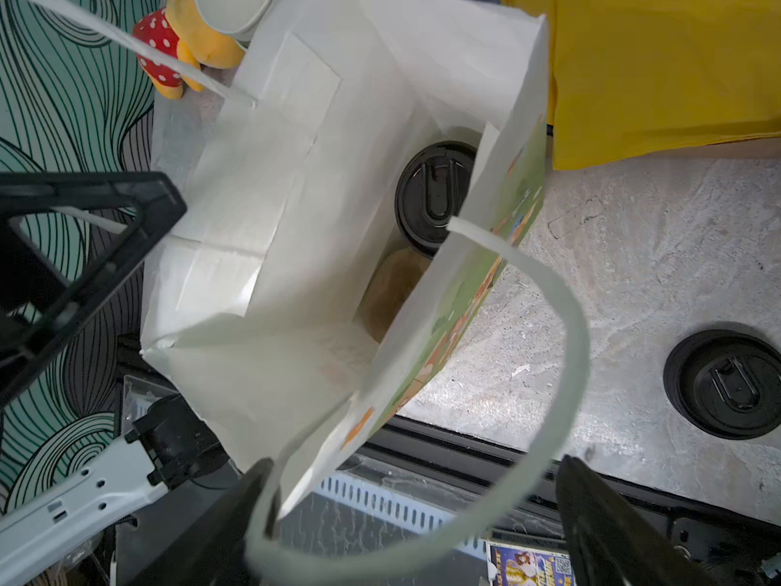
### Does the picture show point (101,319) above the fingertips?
Yes

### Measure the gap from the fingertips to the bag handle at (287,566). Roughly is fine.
4 centimetres

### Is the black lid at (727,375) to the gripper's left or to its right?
Right

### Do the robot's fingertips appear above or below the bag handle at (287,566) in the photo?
Above

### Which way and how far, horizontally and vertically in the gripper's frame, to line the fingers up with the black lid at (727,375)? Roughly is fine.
27 centimetres right, 10 centimetres down

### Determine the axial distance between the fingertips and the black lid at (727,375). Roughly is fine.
16 centimetres

